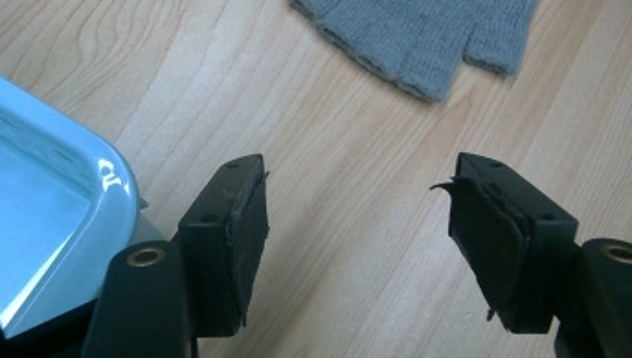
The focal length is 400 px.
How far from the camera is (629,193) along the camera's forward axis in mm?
193

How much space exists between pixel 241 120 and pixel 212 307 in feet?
0.372

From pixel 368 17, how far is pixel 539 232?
0.158 metres

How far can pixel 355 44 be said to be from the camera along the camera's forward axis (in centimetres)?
19.2

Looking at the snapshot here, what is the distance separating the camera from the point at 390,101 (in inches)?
7.56

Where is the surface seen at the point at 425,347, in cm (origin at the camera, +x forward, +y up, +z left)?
(15.9, -7.0, -4.5)

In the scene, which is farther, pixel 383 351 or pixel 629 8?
pixel 629 8

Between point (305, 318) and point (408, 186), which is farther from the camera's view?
point (408, 186)

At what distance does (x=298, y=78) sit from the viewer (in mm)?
190

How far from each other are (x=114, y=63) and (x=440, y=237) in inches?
6.44

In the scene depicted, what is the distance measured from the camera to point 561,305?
2.92 inches

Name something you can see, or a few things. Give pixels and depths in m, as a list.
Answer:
- light blue plastic basket [35, 184]: 0.159 m

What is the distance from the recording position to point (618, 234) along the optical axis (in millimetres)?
185

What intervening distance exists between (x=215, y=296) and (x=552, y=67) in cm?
21.4

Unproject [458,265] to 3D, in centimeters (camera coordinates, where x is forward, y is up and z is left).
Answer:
(17.2, -3.8, -6.3)

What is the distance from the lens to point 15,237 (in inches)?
6.05

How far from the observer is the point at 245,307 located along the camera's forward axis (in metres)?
0.084

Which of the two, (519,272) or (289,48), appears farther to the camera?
(289,48)
